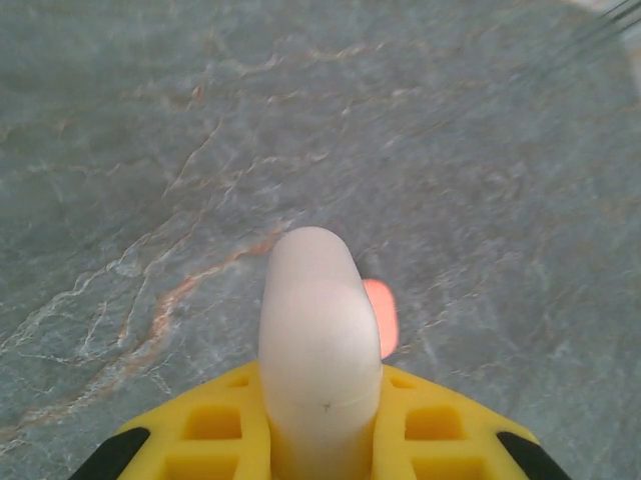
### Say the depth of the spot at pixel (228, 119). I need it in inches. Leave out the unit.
8.4

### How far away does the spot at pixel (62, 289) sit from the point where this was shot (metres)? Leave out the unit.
0.160

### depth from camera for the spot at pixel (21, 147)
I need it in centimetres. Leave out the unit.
16.3

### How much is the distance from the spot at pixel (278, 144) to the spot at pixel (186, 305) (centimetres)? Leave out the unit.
10.4

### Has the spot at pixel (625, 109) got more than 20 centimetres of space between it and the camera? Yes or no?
Yes

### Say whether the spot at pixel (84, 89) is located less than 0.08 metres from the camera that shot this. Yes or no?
No

